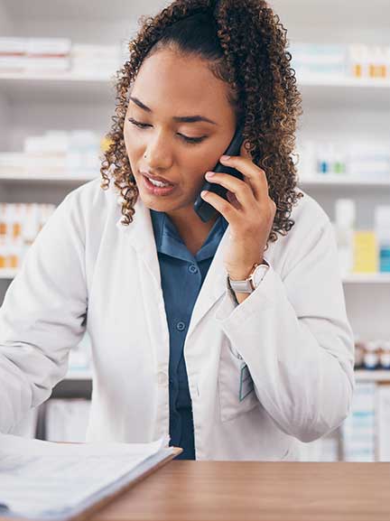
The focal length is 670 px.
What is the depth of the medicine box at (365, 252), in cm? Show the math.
Endpoints: (365, 230), (365, 274)
Actual span ≈ 20.7 cm
Span in the image = 274 - 230 = 44 px
Distance from the camera = focal length * actual span / span in the image = 670 * 20.7 / 44 = 315.2 cm
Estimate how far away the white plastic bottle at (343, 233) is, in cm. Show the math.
Endpoints: (344, 198), (346, 276)
Actual span ≈ 37.1 cm
Span in the image = sqrt((346 - 344)^2 + (276 - 198)^2) = 78 px
Distance from the camera = focal length * actual span / span in the image = 670 * 37.1 / 78 = 318.7 cm
